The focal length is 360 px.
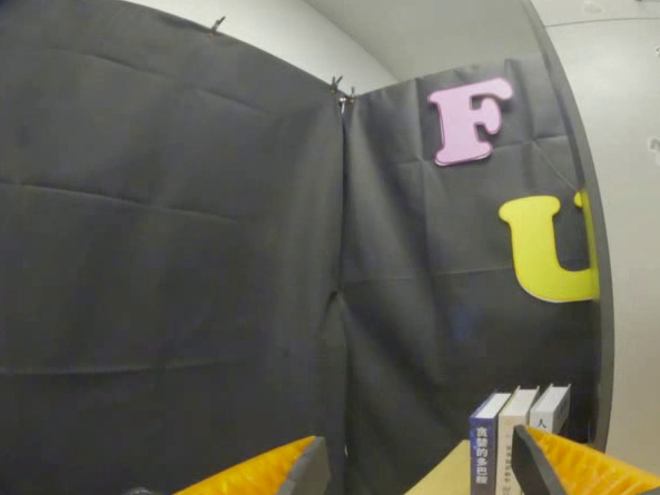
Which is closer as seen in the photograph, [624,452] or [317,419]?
[624,452]

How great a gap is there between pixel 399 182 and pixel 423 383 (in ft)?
2.392

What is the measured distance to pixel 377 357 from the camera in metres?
1.067

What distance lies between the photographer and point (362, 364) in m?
1.073

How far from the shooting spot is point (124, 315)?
0.599m

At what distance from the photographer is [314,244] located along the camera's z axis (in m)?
1.041

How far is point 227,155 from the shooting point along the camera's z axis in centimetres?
84.9

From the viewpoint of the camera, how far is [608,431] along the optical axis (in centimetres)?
29.5

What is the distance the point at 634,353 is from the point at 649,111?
1.199 feet

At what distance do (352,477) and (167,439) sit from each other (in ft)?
2.675

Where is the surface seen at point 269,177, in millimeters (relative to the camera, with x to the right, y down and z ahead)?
(-169, -215, 951)

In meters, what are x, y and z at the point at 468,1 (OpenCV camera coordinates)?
(0.705, -1.735, 1.565)

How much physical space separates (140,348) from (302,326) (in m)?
0.452

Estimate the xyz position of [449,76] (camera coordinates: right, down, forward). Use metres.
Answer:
(0.386, -0.705, 1.087)

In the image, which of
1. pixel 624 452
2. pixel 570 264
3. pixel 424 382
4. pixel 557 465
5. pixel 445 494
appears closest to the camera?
pixel 557 465

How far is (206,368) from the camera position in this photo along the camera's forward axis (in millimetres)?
706

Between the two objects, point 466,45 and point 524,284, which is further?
point 466,45

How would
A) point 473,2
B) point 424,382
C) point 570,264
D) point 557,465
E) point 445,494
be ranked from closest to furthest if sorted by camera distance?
point 557,465 → point 445,494 → point 570,264 → point 424,382 → point 473,2

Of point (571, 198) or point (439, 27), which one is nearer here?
point (571, 198)

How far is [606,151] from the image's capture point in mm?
338

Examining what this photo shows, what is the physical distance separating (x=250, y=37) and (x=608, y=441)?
72.85 inches

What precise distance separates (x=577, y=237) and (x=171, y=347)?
102.2cm

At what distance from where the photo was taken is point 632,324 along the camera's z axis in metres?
0.300
